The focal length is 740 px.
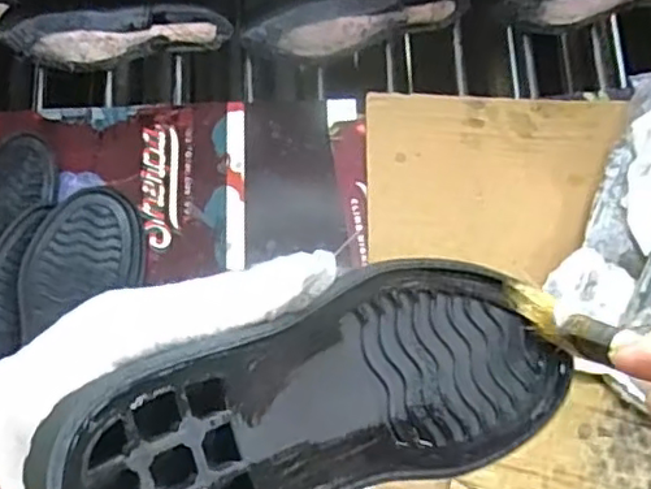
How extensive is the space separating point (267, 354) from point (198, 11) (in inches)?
19.26

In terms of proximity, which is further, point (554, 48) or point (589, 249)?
point (554, 48)

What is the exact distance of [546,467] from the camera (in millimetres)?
525

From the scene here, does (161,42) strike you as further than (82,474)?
Yes

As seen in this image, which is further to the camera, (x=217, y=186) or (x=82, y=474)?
(x=217, y=186)

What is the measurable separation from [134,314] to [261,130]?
42.3cm

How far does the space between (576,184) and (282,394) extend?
45.5 centimetres

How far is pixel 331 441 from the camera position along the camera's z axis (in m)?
0.227

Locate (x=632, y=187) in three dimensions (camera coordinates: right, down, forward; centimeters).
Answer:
(23.5, -4.3, 58.7)

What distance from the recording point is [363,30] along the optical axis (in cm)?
66.0

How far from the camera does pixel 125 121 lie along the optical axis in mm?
622

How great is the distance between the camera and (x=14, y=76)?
0.709 metres

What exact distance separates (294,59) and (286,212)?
16.0 cm

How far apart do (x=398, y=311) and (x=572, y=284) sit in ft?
1.077

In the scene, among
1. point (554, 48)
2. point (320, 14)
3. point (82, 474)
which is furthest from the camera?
point (554, 48)

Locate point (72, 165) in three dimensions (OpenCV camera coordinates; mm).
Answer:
(-209, -65, 602)

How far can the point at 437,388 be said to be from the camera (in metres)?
0.269

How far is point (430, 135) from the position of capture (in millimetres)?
611

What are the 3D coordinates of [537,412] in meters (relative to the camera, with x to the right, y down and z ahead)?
(0.081, 0.065, 0.288)

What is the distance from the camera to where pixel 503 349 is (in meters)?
0.293

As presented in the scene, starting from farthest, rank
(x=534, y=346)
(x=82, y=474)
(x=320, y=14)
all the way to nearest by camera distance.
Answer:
(x=320, y=14), (x=534, y=346), (x=82, y=474)

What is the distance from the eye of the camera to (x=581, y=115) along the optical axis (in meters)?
0.627

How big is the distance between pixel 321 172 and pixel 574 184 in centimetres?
20.3
